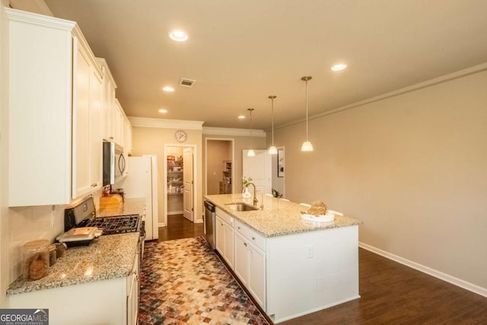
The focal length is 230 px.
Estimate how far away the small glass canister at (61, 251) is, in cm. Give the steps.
Opposite edges: (58, 242), (58, 258)
True span ≈ 10.6 cm
Apparent span = 258 - 242 = 16 px
Distance from the camera = focal length * true span / apparent span = 230 * 10.6 / 16 = 152.4 cm
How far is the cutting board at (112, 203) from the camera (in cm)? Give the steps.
Opposite edges: (99, 203), (123, 200)
True span ≈ 35.4 cm
Apparent span = sqrt((123 - 99)^2 + (203 - 200)^2) = 24 px
Distance from the camera = focal length * true span / apparent span = 230 * 35.4 / 24 = 339.2 cm
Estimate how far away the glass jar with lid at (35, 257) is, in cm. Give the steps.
Opposite edges: (37, 239), (37, 280)
True span ≈ 23.0 cm
Apparent span = 280 - 239 = 41 px
Distance from the camera = focal length * true span / apparent span = 230 * 23.0 / 41 = 129.0 cm
